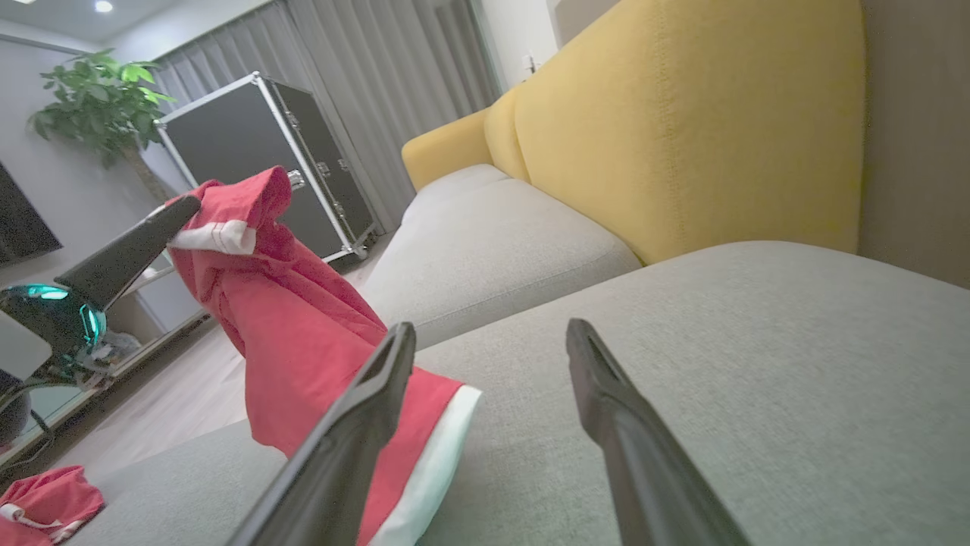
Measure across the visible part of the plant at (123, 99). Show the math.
Actual size: about 71.5 cm
Endpoints: (95, 152), (143, 62)
Size in the image = sqrt((143 - 95)^2 + (152 - 62)^2) = 102 px
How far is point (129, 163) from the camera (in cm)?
266.0
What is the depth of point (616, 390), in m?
0.080
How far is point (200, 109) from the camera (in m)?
2.129
